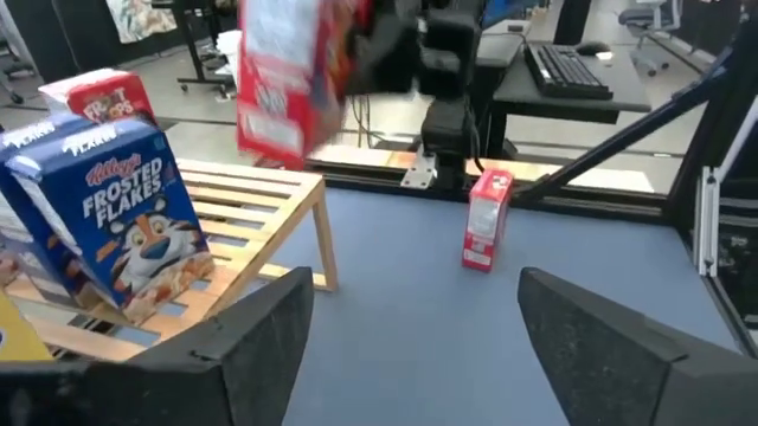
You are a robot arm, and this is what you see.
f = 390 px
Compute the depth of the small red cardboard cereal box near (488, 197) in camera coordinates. Close to 47.1 centimeters.
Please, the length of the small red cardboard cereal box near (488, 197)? around 13.6 centimeters
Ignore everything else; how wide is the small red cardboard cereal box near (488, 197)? Best guess: 4.6 centimeters.
